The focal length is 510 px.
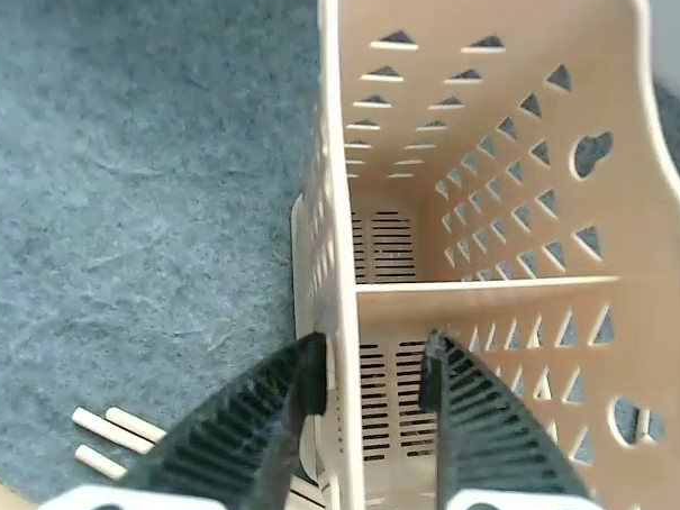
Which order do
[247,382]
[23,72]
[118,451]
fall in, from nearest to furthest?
[247,382] < [118,451] < [23,72]

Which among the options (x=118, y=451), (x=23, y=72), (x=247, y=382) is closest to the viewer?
(x=247, y=382)

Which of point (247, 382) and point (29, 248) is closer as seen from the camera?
point (247, 382)

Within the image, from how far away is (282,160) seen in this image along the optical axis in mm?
267

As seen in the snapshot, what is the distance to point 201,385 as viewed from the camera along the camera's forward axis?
23.8 cm

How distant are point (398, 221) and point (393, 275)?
0.028 m

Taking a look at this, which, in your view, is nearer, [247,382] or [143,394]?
[247,382]

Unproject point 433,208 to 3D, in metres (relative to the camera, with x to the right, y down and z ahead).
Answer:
(0.045, -0.022, 0.241)

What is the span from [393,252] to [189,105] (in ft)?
0.422

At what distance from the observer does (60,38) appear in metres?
0.256

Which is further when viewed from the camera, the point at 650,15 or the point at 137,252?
the point at 650,15

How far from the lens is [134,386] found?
0.760 feet

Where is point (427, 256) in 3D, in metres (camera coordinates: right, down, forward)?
(0.043, 0.001, 0.247)

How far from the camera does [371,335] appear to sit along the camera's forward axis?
23.1 cm

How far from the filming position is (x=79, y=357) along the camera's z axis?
9.02 inches

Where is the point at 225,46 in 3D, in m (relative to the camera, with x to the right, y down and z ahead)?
(-0.061, -0.111, 0.273)

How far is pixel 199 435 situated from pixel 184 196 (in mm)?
180

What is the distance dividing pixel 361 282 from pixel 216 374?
0.264 ft

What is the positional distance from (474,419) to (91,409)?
0.624 feet

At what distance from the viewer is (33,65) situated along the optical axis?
25.1 centimetres

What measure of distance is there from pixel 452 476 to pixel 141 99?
0.240 m

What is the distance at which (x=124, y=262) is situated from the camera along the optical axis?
0.790 ft

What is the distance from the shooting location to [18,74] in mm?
249
